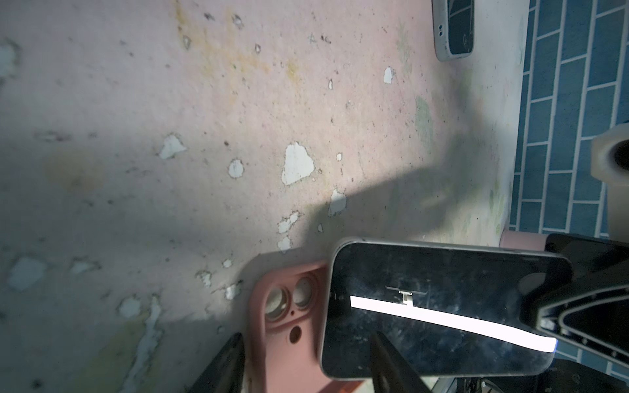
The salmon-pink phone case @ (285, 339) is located 0.7 inches from the end effector's fingertips.
